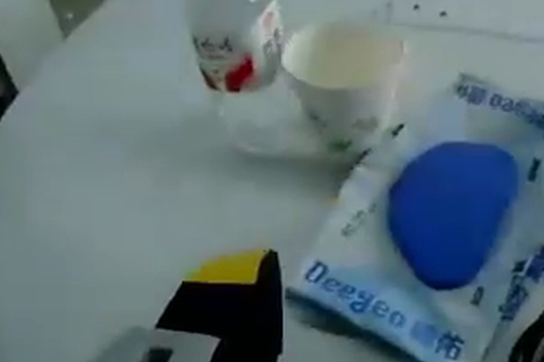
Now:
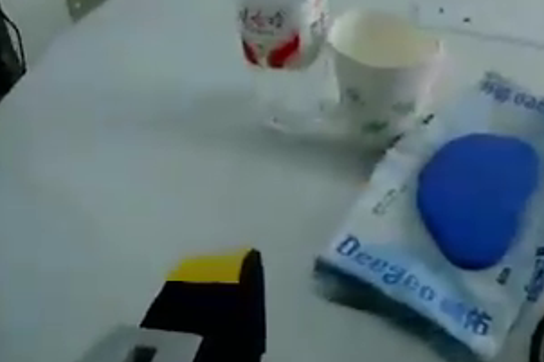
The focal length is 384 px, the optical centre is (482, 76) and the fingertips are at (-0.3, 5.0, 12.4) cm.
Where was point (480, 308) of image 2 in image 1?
[453, 331]
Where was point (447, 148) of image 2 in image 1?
[419, 160]
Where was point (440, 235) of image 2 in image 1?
[412, 254]
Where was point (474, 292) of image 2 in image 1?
[447, 314]
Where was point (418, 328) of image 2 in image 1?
[392, 353]
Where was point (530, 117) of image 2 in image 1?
[507, 121]
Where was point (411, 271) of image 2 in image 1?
[380, 296]
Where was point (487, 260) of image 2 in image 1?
[461, 278]
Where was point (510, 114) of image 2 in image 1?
[486, 118]
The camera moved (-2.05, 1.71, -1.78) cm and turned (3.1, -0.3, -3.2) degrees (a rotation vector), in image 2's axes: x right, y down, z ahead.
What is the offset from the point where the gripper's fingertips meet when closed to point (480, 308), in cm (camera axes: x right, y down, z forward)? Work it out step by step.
In image 1: (453, 331)
Lens distortion: too large to triangulate
Depth by eye ≈ 17.9 cm
Right of the camera ≈ -0.1 cm
Down from the camera ≈ 12.4 cm
From the fingertips = (right, down, depth) - fingertips = (-0.1, 12.4, 17.9) - (-0.3, 5.0, 12.4) = (0.2, 7.4, 5.5) cm
Between the fingers? no
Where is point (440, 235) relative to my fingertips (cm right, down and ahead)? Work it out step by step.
In image 1: (412, 254)
Lens distortion: too large to triangulate
Depth by eye ≈ 21.2 cm
Right of the camera ≈ -2.5 cm
Down from the camera ≈ 9.4 cm
From the fingertips = (right, down, depth) - fingertips = (-2.5, 9.4, 21.2) - (-0.3, 5.0, 12.4) = (-2.2, 4.4, 8.8) cm
Between the fingers? no
